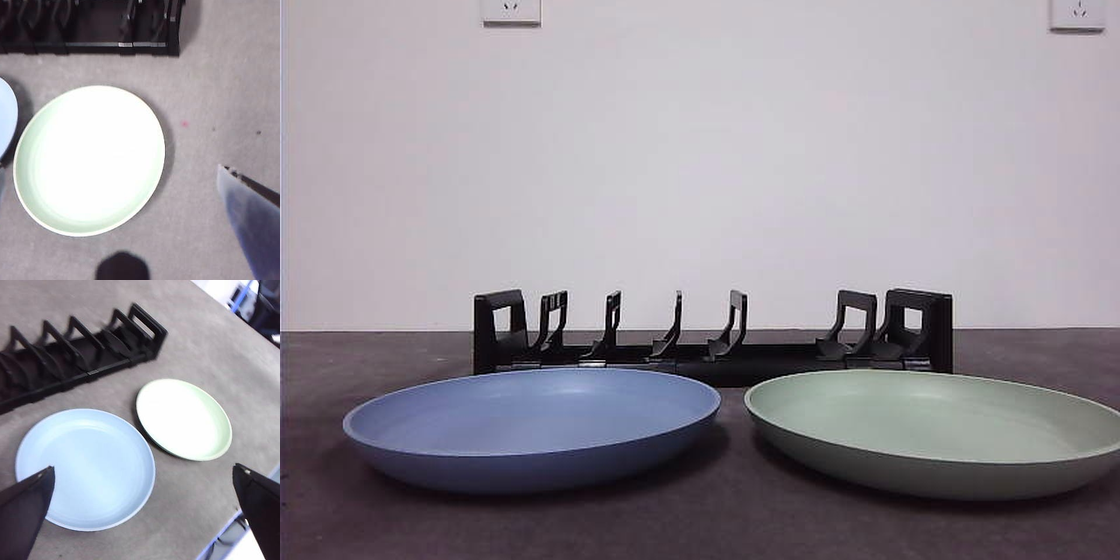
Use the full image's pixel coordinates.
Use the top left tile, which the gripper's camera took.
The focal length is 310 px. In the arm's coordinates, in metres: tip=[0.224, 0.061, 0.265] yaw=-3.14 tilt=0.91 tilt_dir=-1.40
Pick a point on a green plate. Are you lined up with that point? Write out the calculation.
Green plate: pixel (89, 158)
Where the gripper would land if lowered straight down: (164, 248)
Error right in the image ≈ -0.095 m
Error up in the image ≈ 0.112 m
Image right, in the arm's axes = (cos(yaw), sin(yaw)) = (cos(-3.14), sin(-3.14)) = (-1.000, -0.002)
Image up, in the arm's axes = (-sin(yaw), cos(yaw)) = (0.002, -1.000)
Move = error right × image right + error up × image up = -0.095 × (-1.000, -0.002) + 0.112 × (0.002, -1.000) = (0.095, -0.112) m
Goal = tip + move = (0.224, 0.061) + (0.095, -0.112) = (0.319, -0.051) m
Distance to move = √(0.095² + (-0.112)²) = 0.147 m
Lined up (within 0.02 m)? 0.147 ≥ 0.02, so no
